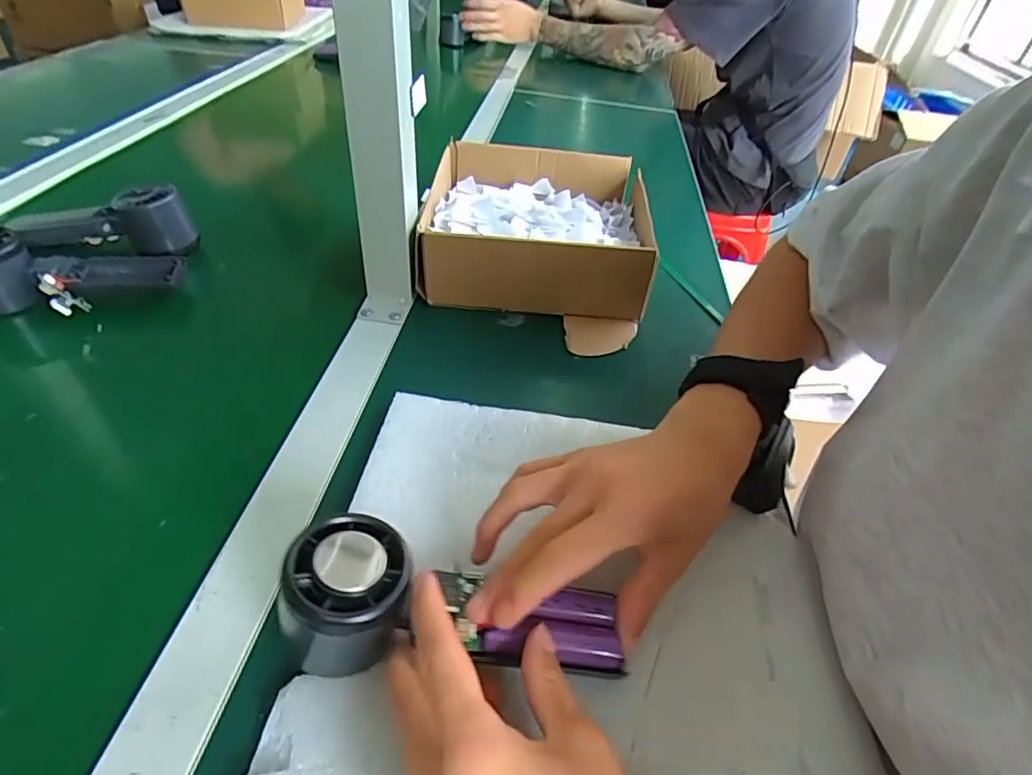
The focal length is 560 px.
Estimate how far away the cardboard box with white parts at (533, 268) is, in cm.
55.8
